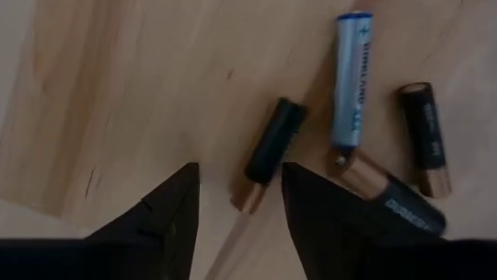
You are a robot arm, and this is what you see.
<question>Sideways adjustment for the dark battery near [269, 143] (cm)? Number only. Positive means right.</question>
<answer>1.0</answer>
<question>For pointing straight at the dark battery near [269, 143], is the needed shift up or down in the camera frame?</question>
<answer>up</answer>
